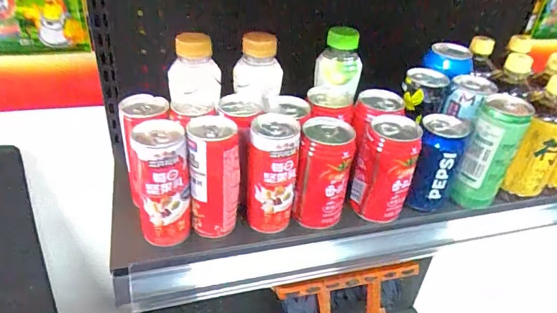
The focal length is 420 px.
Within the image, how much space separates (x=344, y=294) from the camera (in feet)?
3.115

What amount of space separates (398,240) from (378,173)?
0.111m

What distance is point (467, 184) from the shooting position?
0.543 meters

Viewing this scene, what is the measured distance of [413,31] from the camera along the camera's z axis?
26.23 inches

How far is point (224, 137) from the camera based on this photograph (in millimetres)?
421

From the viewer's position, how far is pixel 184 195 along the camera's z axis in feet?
1.452

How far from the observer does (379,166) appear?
0.478 meters

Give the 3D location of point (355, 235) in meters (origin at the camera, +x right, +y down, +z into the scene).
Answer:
(0.095, 0.098, 0.515)

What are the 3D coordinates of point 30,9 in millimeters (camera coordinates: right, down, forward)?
(-318, -188, 533)

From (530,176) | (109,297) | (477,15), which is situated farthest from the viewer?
(109,297)

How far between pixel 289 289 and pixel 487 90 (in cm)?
52.4

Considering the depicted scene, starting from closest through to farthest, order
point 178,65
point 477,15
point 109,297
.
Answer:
point 178,65 < point 477,15 < point 109,297

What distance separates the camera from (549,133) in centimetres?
50.6

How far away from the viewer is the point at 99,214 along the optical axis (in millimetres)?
751

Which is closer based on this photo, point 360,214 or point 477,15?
point 360,214

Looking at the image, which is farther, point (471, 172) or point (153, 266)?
point (471, 172)

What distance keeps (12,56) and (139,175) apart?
0.315m

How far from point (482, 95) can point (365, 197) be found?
193 mm

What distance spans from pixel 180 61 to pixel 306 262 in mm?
282

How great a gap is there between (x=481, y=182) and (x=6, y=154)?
659mm

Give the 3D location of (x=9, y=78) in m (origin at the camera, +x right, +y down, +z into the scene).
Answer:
(-0.378, -0.110, 0.584)

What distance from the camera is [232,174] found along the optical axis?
43.8cm

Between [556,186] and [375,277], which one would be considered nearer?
[556,186]
